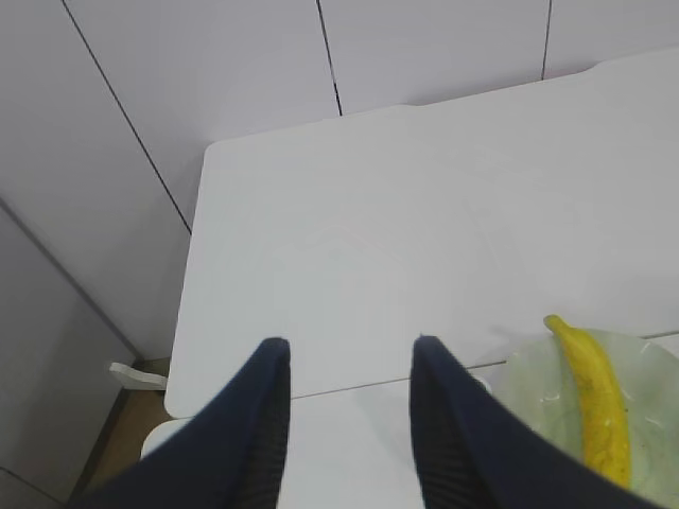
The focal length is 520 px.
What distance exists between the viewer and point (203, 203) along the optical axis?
950 millimetres

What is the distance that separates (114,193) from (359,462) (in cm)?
85.0

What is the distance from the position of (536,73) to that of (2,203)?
1140mm

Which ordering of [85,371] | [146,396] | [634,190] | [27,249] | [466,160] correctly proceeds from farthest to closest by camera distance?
[146,396] > [85,371] > [27,249] > [466,160] > [634,190]

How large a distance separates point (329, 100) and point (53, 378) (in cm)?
91.8

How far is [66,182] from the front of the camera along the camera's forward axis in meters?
1.115

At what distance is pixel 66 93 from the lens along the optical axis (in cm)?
97.0

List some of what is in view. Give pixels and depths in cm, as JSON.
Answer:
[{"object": "banana", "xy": [596, 398], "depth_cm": 52.7}, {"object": "desk", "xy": [351, 243], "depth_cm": 80.5}]

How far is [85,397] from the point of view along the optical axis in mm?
1355

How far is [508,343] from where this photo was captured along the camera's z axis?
63.4cm

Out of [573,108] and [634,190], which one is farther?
[573,108]

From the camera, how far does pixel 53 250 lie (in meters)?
1.251

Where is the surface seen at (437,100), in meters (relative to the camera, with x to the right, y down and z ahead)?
(0.196, -0.279, 1.059)

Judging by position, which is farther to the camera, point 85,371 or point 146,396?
point 146,396

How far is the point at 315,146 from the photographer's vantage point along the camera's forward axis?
1011 millimetres

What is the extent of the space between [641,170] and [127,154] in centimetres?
94.0

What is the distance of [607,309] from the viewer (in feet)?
2.110

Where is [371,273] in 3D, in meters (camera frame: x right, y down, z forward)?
(0.045, 0.051, 0.754)
